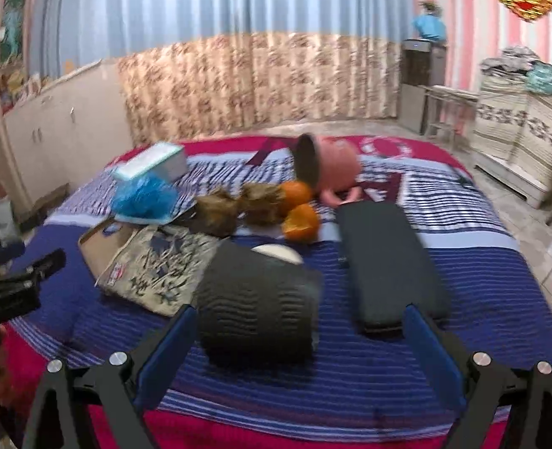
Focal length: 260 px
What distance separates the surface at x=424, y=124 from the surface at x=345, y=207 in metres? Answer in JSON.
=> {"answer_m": 2.59}
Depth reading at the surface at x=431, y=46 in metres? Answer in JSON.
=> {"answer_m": 1.72}
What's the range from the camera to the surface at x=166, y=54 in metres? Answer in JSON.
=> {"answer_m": 1.73}
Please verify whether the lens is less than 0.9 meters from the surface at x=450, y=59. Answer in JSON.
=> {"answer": false}
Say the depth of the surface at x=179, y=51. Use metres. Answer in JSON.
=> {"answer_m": 1.75}
